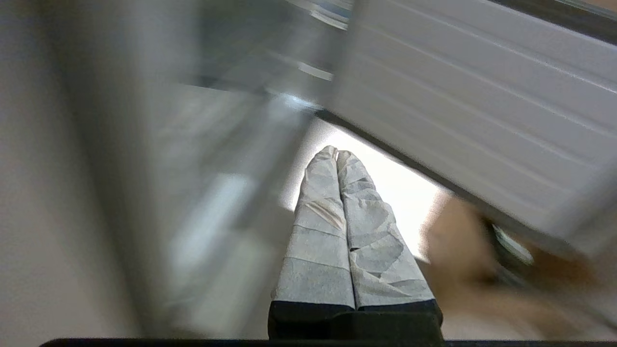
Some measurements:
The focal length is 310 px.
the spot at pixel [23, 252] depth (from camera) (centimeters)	16
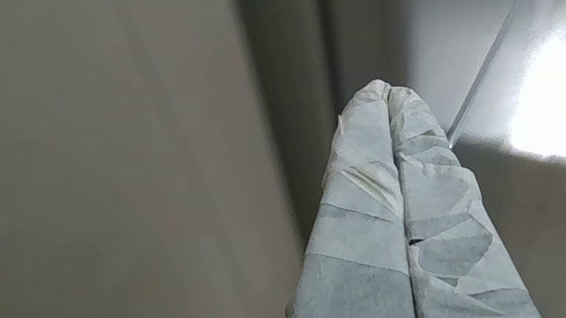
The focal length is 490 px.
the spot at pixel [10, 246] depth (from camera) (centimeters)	24
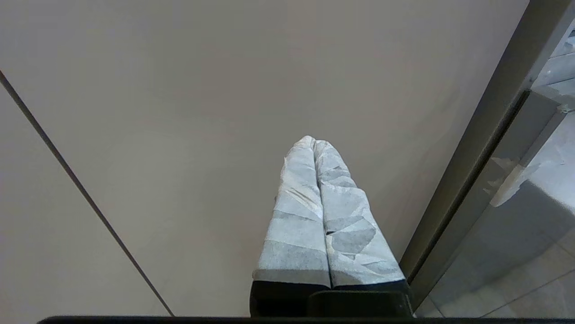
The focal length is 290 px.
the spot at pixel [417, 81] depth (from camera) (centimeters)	35
